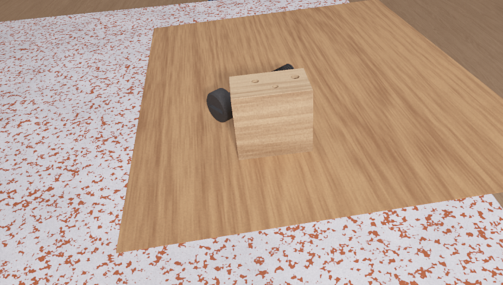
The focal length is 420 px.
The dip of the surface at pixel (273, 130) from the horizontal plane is 90°.
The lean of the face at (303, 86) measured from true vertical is 90°.
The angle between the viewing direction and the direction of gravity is 54°.
